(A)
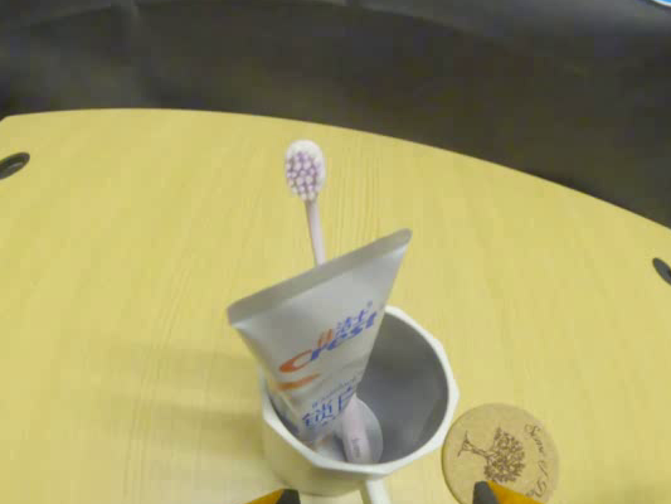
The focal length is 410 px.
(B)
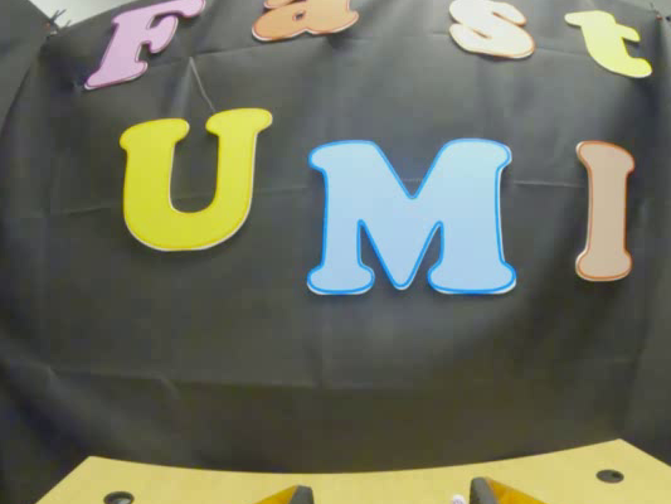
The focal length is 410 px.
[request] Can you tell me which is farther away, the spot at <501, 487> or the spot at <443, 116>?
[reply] spot at <443, 116>
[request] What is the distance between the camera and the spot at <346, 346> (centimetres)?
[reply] 67.8
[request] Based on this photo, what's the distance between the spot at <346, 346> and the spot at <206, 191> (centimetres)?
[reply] 40.2
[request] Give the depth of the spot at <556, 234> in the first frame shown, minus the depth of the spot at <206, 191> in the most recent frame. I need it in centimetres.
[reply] -27.7
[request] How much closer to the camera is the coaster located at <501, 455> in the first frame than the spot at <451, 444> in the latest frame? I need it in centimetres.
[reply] 44.2
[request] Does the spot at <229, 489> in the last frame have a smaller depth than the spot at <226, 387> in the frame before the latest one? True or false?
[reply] False
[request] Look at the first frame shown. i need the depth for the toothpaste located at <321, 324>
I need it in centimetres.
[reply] 9.2
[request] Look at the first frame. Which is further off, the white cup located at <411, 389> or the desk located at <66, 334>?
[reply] desk
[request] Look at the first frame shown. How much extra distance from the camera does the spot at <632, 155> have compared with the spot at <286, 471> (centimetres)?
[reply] 28.8
